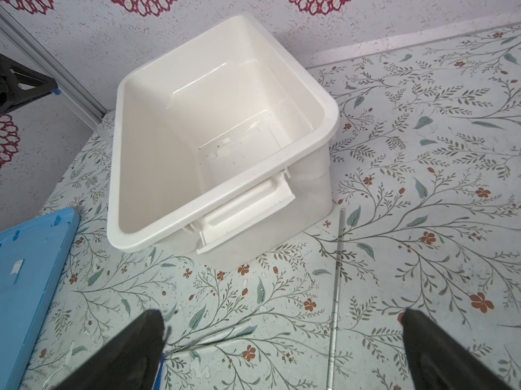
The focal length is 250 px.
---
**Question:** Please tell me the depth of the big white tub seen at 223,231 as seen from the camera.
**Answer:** 0.237 metres

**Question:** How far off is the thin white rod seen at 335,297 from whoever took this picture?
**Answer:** 0.299 metres

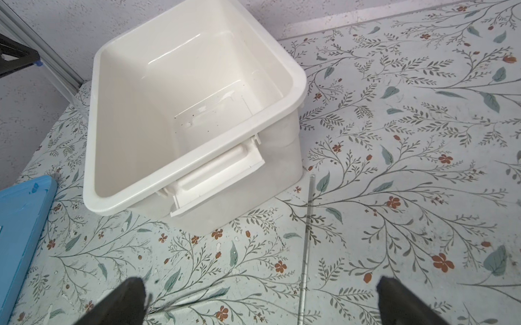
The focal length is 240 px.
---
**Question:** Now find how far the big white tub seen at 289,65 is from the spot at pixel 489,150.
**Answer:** 0.282 metres

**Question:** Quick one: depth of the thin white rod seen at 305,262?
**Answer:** 0.308 metres

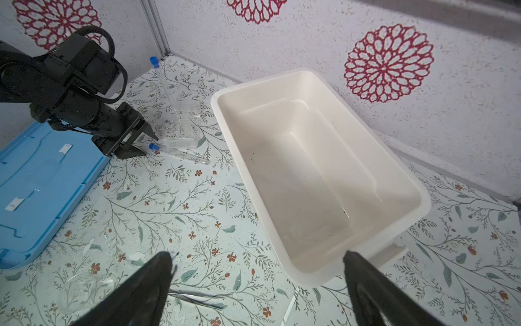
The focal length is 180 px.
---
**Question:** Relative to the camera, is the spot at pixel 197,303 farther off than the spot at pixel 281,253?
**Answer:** yes

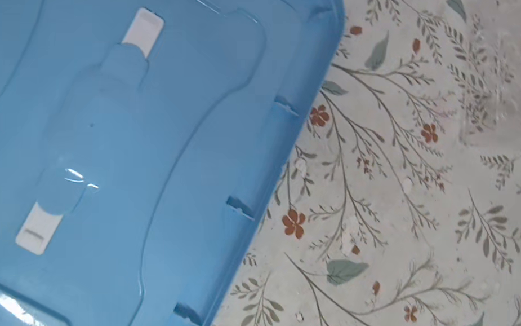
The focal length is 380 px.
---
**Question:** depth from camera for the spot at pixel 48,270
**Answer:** 0.220 metres

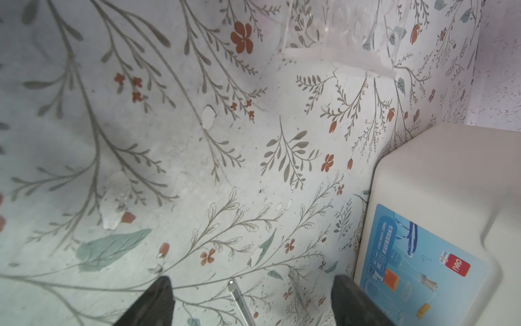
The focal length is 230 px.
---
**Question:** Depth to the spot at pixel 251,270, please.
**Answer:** 0.187 metres

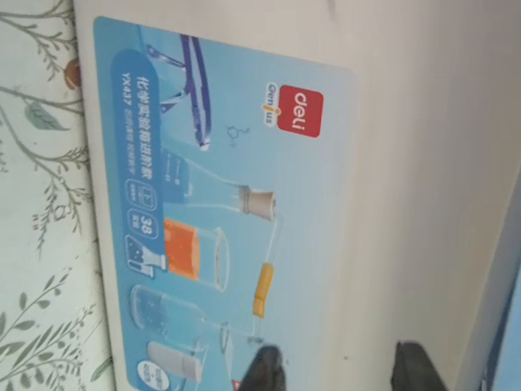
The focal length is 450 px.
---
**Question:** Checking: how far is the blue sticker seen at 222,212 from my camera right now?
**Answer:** 0.185 metres

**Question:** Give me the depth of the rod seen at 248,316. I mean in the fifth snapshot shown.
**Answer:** 0.208 metres

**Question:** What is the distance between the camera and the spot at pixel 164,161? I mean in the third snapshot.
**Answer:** 0.462 metres

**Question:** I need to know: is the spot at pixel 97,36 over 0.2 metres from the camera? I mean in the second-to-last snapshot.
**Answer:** no

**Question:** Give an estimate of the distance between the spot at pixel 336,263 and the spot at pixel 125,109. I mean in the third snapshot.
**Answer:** 0.465 metres

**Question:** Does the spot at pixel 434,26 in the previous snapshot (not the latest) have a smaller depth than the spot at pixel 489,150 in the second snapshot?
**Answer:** yes

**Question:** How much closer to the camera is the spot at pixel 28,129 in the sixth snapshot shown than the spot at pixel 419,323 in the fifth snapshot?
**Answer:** 0.085 metres

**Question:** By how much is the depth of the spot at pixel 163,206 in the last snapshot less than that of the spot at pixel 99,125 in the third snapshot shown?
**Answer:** 0.130 metres

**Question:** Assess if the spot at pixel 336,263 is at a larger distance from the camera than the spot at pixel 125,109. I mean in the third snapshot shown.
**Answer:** no

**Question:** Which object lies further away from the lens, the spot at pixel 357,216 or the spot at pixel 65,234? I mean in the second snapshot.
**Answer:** the spot at pixel 65,234

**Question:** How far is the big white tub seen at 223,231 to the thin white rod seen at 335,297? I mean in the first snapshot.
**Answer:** 0.162 metres

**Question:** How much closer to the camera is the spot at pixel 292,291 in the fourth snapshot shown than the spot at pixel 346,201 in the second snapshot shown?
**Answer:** 0.058 metres

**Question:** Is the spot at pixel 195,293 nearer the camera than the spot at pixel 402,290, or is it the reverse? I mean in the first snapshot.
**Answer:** the spot at pixel 402,290

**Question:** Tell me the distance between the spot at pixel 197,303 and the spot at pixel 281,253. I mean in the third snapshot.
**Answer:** 0.220 metres

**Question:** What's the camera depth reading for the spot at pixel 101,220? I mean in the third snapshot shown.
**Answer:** 0.385 metres

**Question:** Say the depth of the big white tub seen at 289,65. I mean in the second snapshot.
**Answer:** 0.237 metres

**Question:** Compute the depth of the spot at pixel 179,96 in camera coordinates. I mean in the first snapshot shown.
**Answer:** 0.442 metres

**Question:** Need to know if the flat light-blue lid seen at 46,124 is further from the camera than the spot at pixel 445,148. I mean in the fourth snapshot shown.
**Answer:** no

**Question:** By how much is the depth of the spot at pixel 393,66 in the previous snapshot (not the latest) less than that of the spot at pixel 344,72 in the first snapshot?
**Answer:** 0.275 metres

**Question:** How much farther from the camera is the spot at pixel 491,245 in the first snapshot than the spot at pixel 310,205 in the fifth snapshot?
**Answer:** 0.048 metres

